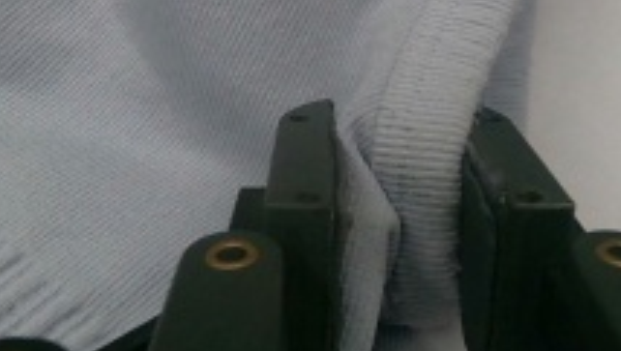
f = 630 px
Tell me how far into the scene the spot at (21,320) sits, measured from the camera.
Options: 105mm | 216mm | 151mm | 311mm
105mm
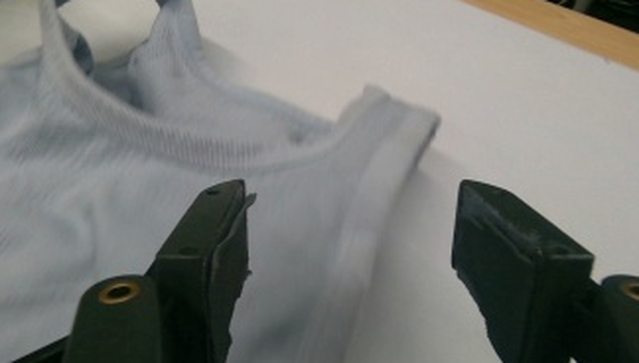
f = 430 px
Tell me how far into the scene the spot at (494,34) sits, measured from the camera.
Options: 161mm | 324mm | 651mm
324mm
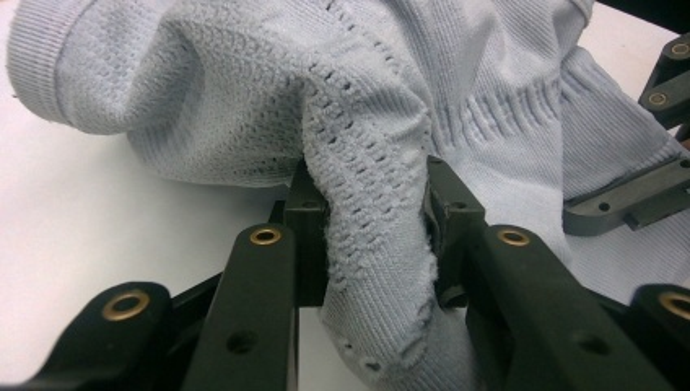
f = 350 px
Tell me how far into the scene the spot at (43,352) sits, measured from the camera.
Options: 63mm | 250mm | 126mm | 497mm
126mm
